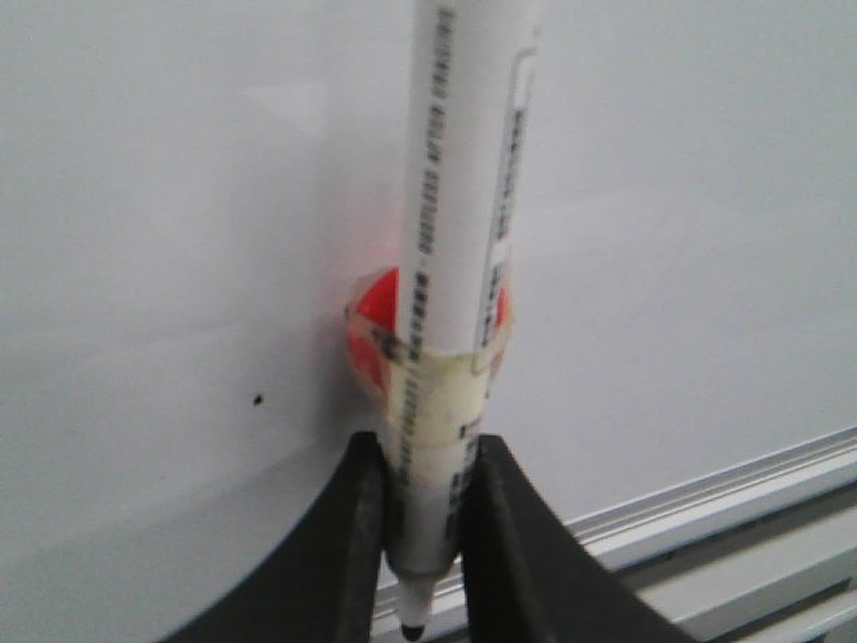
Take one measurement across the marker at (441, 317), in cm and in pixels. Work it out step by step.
Actual span: about 1.5 cm
Endpoints: (397, 314), (497, 322)
Span in the image = sqrt((497 - 397)^2 + (322 - 314)^2) = 100 px
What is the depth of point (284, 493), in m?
0.130
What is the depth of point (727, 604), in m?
0.211
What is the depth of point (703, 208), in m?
0.137
